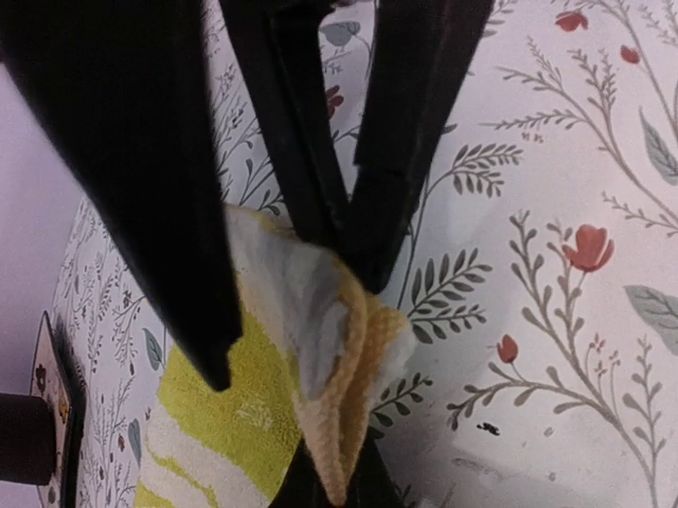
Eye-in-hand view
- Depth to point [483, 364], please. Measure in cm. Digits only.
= 8.2
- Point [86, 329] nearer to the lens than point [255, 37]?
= nope
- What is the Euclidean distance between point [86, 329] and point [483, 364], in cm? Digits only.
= 31.6
